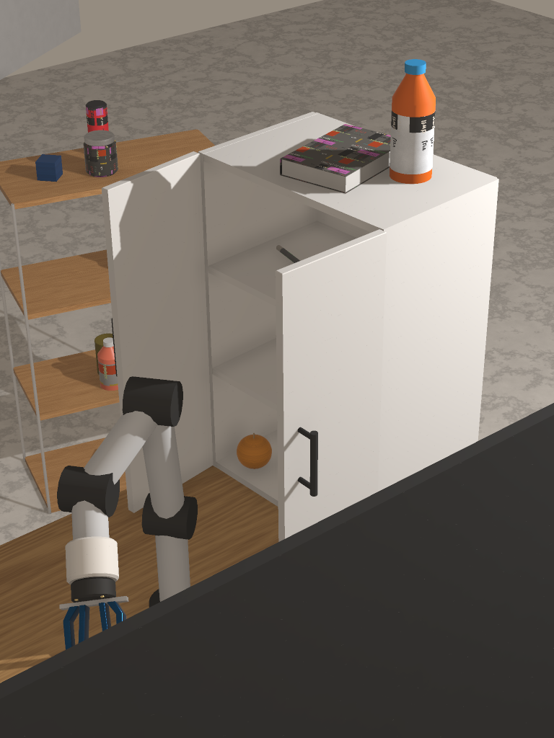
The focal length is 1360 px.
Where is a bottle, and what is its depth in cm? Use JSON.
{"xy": [412, 127], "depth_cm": 194.3}
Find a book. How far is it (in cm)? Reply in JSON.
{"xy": [339, 158], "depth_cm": 200.3}
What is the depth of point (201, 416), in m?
2.330
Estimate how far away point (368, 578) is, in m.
1.685
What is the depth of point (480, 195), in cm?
198.4
